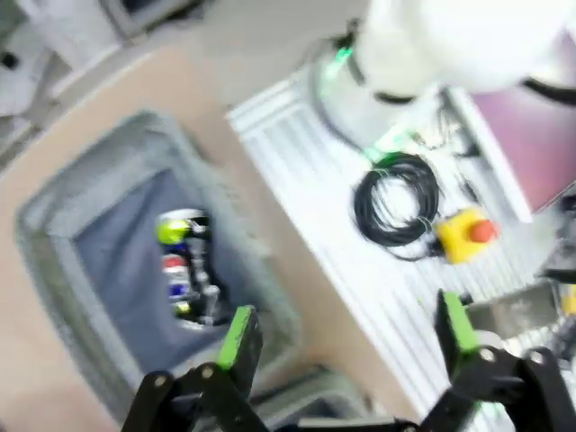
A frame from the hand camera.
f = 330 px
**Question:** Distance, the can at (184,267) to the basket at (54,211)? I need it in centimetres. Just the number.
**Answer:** 18.4

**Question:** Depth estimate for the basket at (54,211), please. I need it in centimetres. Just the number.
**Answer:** 32.1

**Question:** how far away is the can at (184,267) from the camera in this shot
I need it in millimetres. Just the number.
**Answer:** 321

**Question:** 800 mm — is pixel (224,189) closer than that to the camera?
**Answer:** yes

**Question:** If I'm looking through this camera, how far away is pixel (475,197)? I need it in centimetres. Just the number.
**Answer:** 53.4

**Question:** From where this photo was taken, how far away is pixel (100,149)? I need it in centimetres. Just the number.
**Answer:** 30.1

